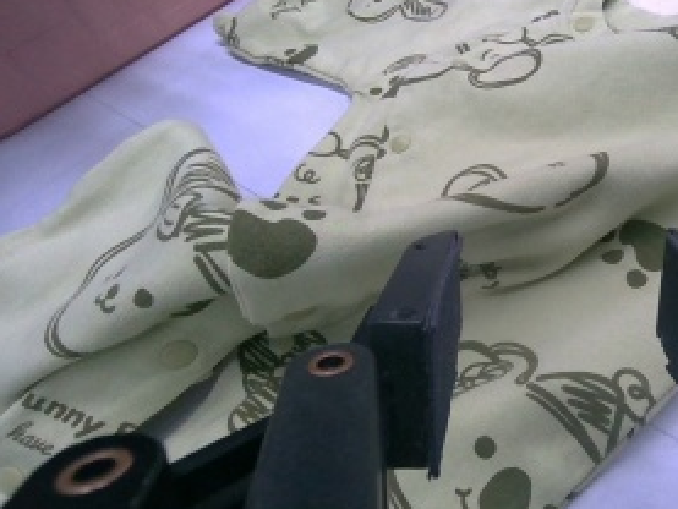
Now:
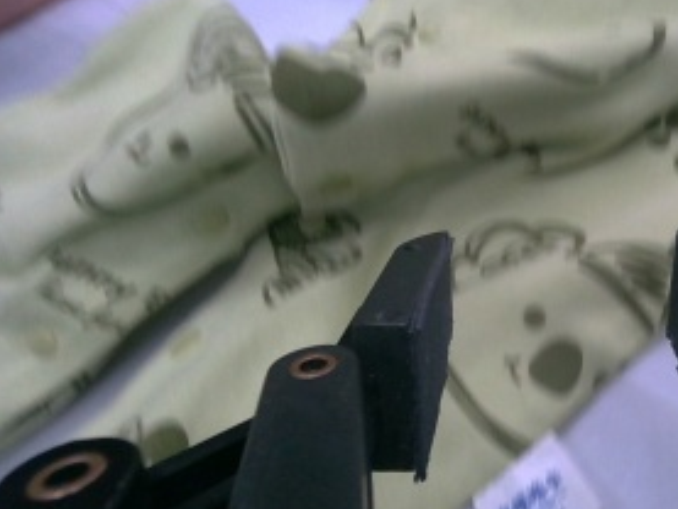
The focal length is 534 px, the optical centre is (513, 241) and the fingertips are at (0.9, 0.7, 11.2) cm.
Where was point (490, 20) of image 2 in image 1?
[457, 131]
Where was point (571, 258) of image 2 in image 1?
[522, 381]
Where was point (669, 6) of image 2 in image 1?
[623, 119]
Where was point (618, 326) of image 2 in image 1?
[565, 456]
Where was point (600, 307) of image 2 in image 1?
[548, 435]
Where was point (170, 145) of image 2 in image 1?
[133, 299]
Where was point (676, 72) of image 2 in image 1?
[624, 192]
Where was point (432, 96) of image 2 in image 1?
[383, 237]
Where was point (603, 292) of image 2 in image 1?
[551, 418]
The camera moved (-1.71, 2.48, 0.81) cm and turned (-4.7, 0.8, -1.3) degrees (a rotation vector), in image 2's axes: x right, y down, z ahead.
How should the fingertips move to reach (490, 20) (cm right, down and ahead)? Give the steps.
Match in image 1: (457, 131)
Lens distortion: small
With the camera's turn undone = (457, 131) rotated by (4.7, -0.8, 1.3) degrees = (451, 83)
Shift in y = 83 - 20 = 63 px
Pixels from centre = 83 - 241 = -158 px
Depth = (focal length × move down - pixels from centre × move ahead) / shift = (534 × 2.48 - (-158) × 0.81) / 63 = (1324.32 - (-127.98)) / 63 = 1452.3 / 63 = 23.1 cm
Right of the camera = (x - centre x) × depth / focal length = (490 - 513) × 23.1 / 534 = -1.0 cm
Down from the camera = (y - centre y) × depth / focal length = (20 - 241) × 23.1 / 534 = -9.6 cm
From the fingertips = (right, down, depth) - fingertips = (-1.0, -9.6, 23.1) - (0.9, 0.7, 11.2) = (-1.9, -10.3, 11.9) cm
Would the fingertips close on that exact spot? no
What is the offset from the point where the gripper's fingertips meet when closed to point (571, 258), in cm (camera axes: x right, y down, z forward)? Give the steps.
Match in image 1: (522, 381)
Lens distortion: small
With the camera's turn undone = (522, 381) rotated by (4.7, -0.8, 1.3) degrees = (512, 335)
Shift in y = 335 - 258 = 77 px
Pixels from centre = 335 - 241 = 94 px
Depth = (focal length × move down - pixels from centre × move ahead) / shift = (534 × 2.48 - 94 × 0.81) / 77 = (1324.32 - 76.14) / 77 = 1248.18 / 77 = 16.2 cm
Right of the camera = (x - centre x) × depth / focal length = (571 - 513) × 16.2 / 534 = 1.8 cm
Down from the camera = (y - centre y) × depth / focal length = (258 - 241) × 16.2 / 534 = 0.5 cm
From the fingertips = (right, down, depth) - fingertips = (1.8, 0.5, 16.2) - (0.9, 0.7, 11.2) = (0.9, -0.2, 5.0) cm
Would the fingertips close on that exact spot? no
